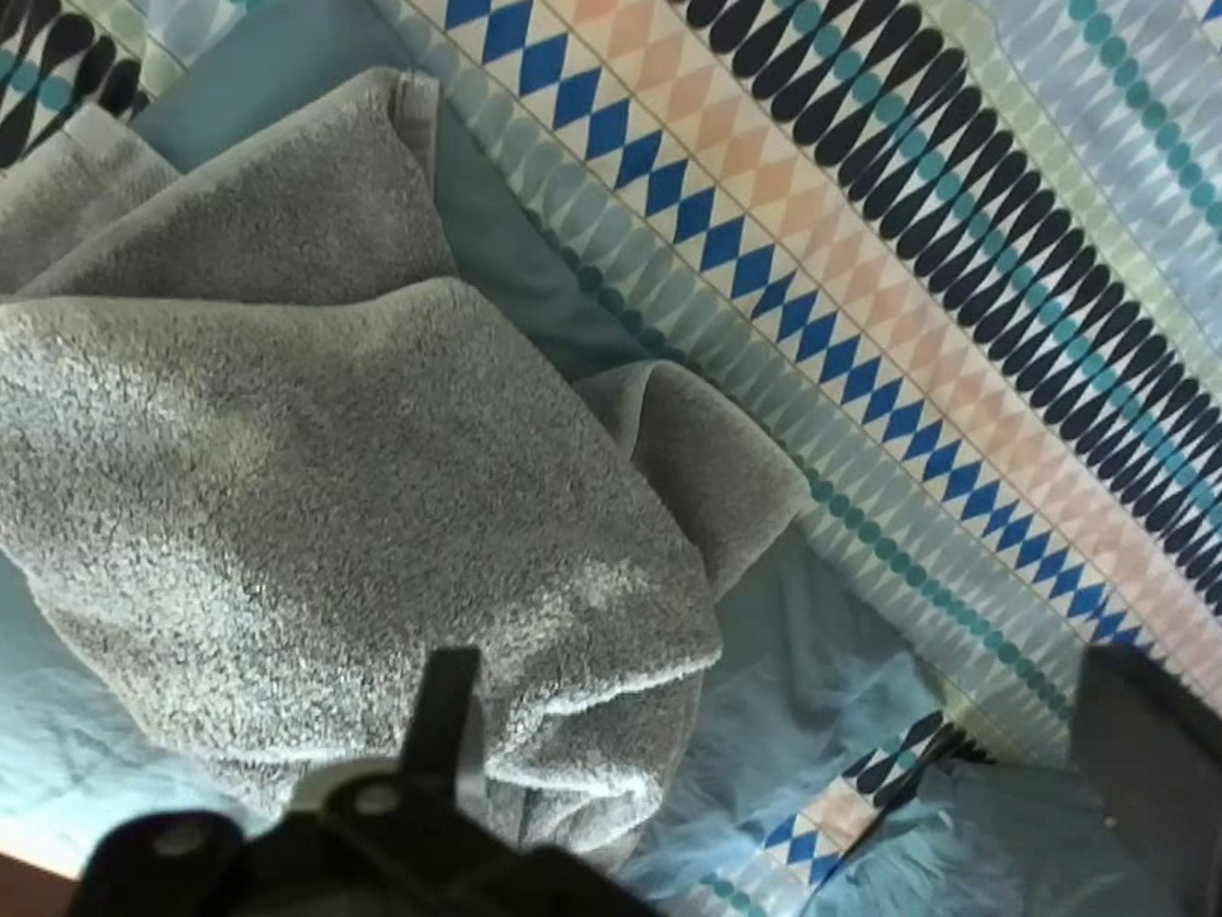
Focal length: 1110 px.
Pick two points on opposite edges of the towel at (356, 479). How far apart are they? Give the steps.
Real size ≈ 43.2 cm
Opposite edges: (41, 147), (660, 800)
Size in the image = √((660 - 41)² + (800 - 147)²) = 900 px
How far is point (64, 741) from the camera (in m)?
0.550
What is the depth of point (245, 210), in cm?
50.3
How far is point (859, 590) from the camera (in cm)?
82.0
